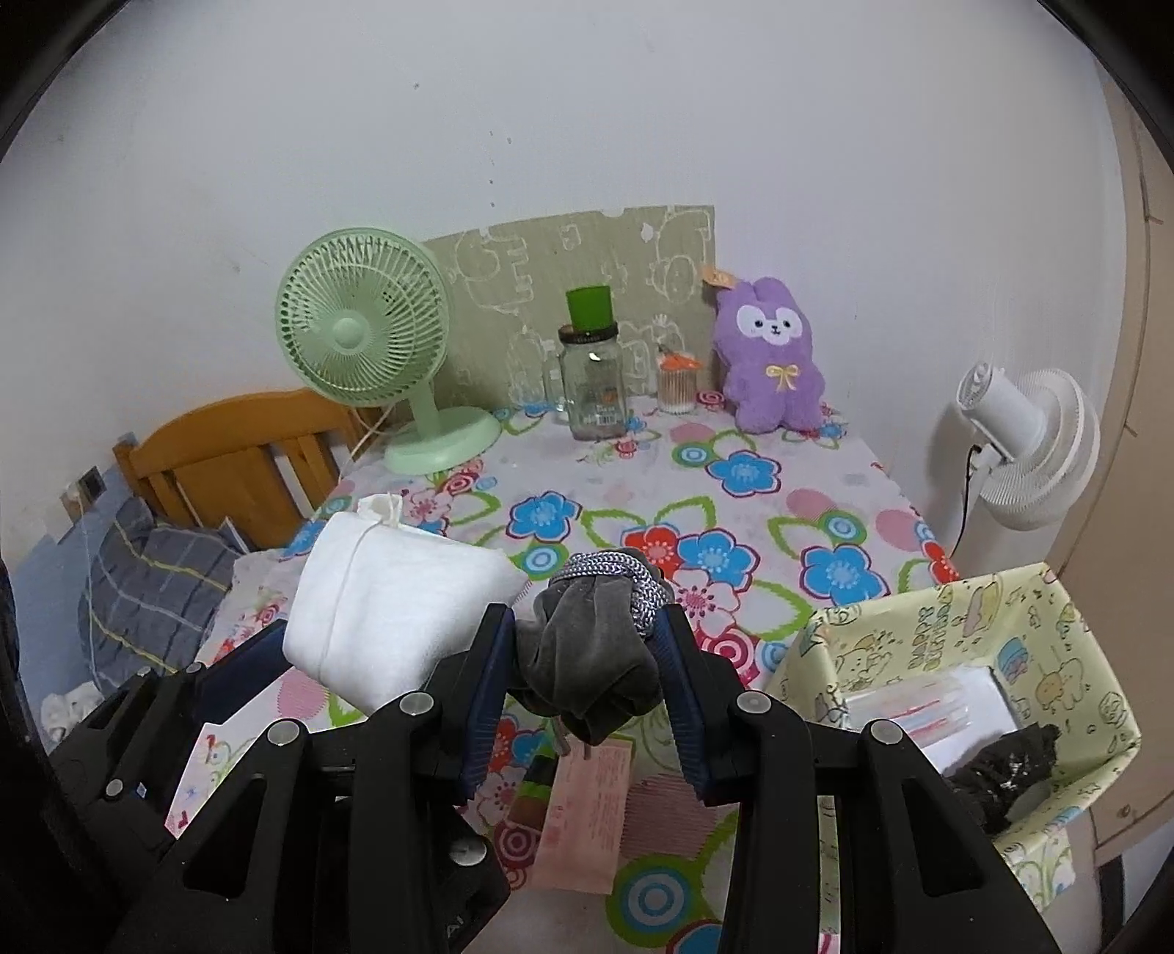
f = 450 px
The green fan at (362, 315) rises 304 mm from the table.
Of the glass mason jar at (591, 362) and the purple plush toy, the glass mason jar is less tall.
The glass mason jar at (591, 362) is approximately 72 mm in width.
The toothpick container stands 80 mm high.
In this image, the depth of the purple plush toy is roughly 514 mm.
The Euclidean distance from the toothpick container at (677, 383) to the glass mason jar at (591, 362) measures 137 mm.
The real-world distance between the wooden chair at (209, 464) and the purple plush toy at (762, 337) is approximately 1112 mm.
